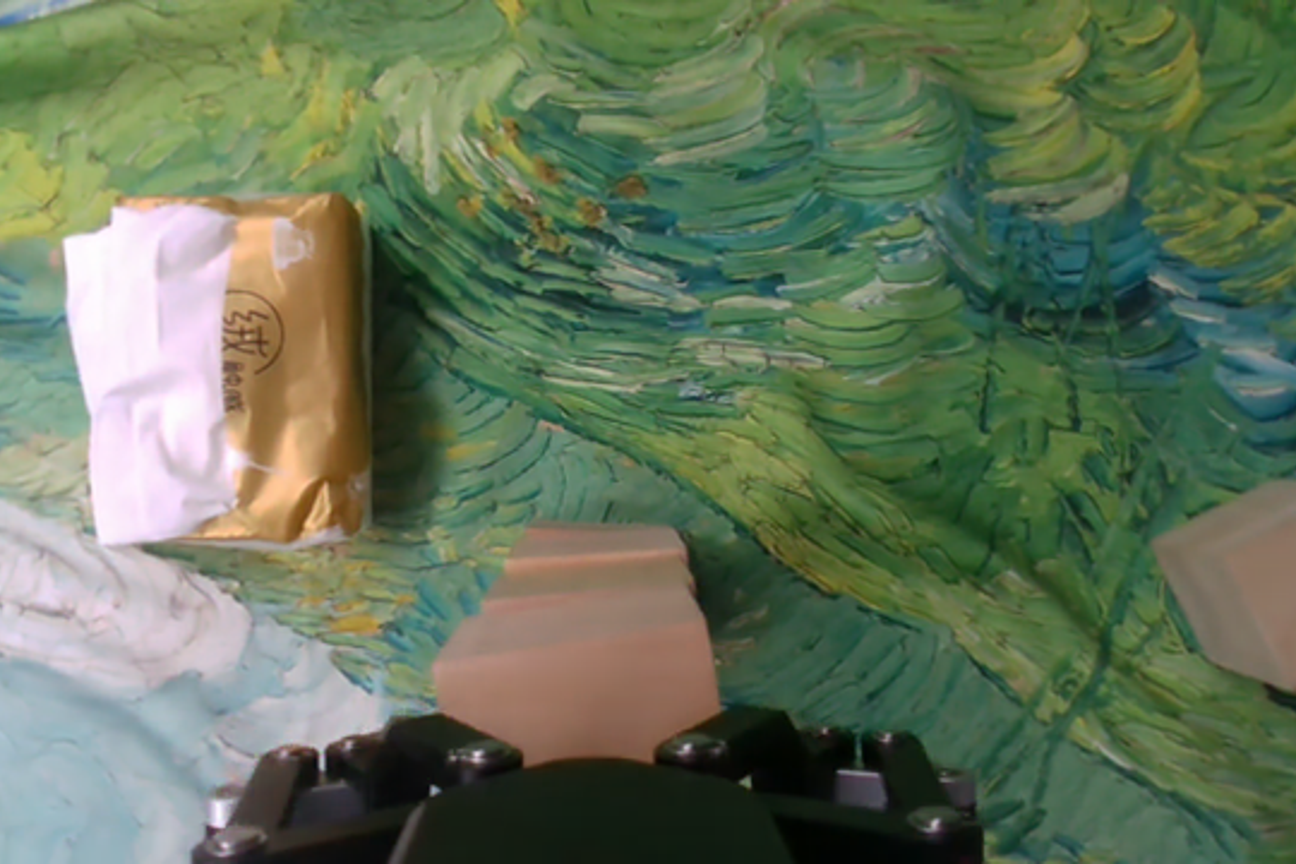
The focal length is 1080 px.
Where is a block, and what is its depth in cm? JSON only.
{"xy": [1263, 562], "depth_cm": 41.5}
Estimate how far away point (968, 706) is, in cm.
46.5
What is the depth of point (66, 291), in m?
0.47
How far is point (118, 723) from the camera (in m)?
0.46
